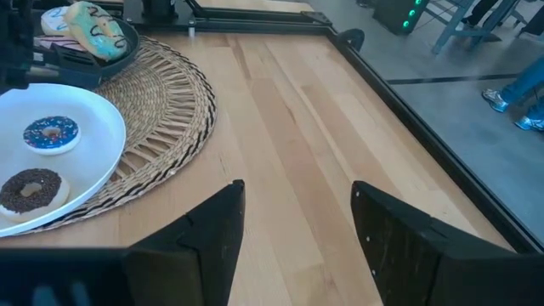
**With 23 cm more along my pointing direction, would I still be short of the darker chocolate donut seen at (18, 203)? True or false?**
False

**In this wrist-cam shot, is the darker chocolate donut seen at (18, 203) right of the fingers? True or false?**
False

